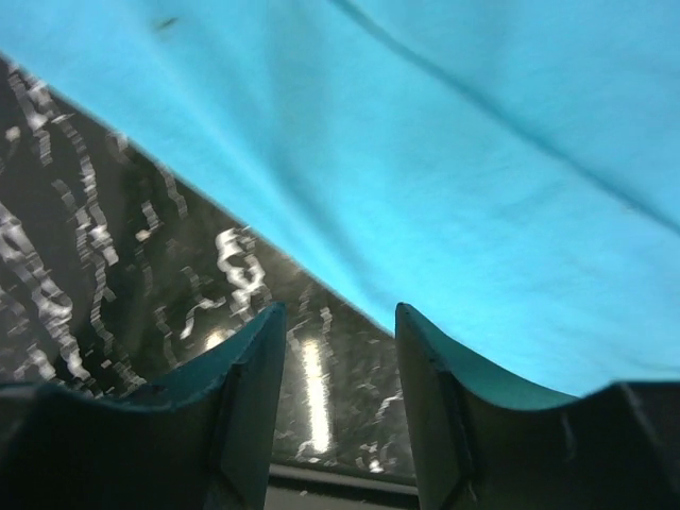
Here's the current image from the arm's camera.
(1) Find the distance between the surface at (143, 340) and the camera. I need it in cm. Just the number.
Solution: 30.0
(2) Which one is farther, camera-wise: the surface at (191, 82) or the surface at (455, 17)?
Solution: surface at (191, 82)
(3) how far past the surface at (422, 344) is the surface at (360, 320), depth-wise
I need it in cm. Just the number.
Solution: 15.0
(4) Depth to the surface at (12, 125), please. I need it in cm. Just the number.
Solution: 23.4
